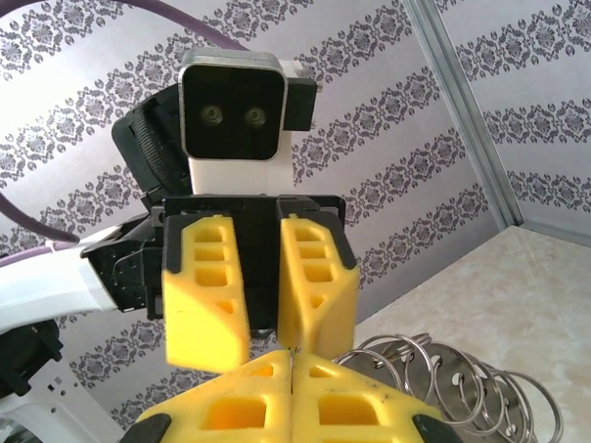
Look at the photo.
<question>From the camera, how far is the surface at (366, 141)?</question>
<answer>0.767 metres.</answer>
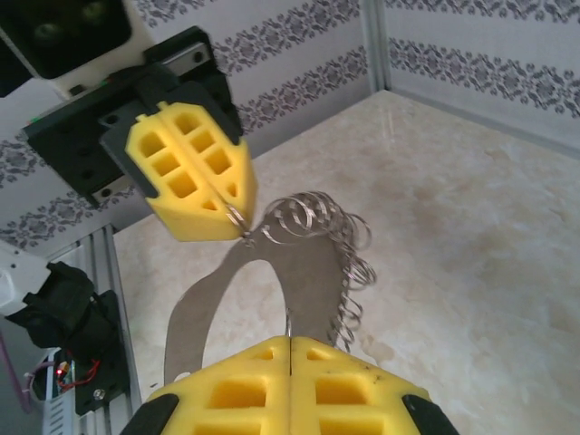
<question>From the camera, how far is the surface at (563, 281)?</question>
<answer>0.408 metres.</answer>
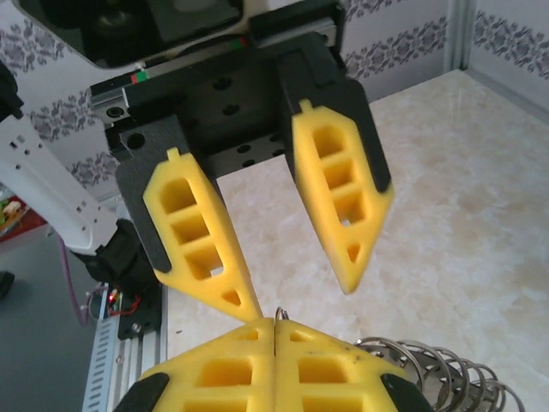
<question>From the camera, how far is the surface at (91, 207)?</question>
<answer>0.458 metres.</answer>
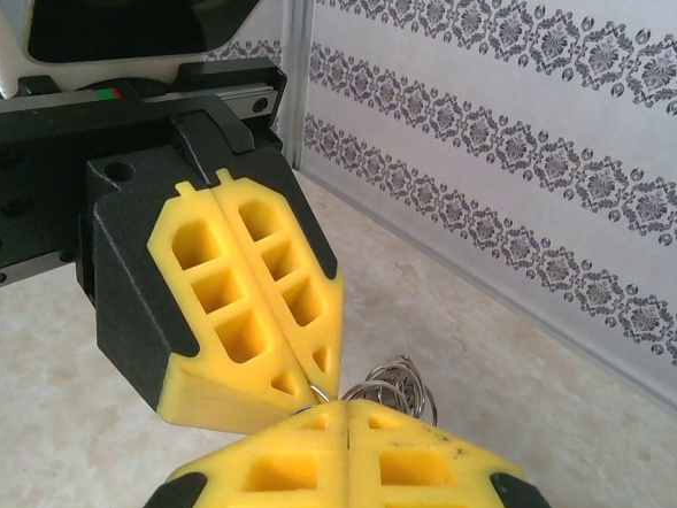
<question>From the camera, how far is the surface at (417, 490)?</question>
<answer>0.060 metres.</answer>
